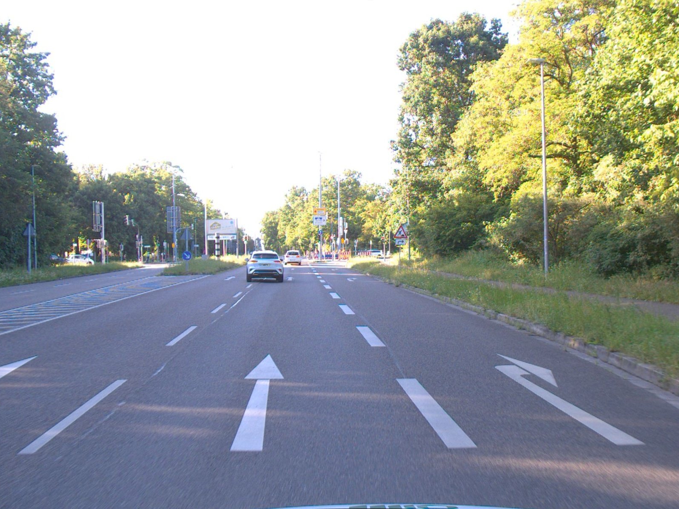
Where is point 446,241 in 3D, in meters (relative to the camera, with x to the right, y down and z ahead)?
(7.89, -0.91, 50.32)

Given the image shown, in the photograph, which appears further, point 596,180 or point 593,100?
point 596,180

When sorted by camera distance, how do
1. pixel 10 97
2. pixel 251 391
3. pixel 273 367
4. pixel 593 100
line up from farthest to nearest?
1. pixel 10 97
2. pixel 593 100
3. pixel 273 367
4. pixel 251 391

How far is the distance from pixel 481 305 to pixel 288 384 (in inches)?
448

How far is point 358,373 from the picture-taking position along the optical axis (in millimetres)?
8742

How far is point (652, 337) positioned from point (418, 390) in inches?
149

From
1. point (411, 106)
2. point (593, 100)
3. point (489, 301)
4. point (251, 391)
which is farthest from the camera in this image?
point (411, 106)

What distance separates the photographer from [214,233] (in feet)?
242

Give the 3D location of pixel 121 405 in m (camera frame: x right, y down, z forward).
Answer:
(-2.19, 1.45, 6.99)

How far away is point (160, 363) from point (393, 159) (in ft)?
186

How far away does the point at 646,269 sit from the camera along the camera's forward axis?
2054cm

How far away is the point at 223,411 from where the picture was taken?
22.1 feet

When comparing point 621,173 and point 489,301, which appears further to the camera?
point 621,173

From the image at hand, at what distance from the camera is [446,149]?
197 ft

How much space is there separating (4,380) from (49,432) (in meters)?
2.88

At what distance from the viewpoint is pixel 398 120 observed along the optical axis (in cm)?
6039

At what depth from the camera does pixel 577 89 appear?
66.5 feet

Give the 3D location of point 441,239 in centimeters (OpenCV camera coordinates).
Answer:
(763, -110, 5088)

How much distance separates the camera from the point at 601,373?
8819 millimetres

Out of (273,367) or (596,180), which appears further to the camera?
(596,180)

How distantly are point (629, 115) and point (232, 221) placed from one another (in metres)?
58.7

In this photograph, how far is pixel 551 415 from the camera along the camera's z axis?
6.55 m

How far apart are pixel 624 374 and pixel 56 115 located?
60789 mm
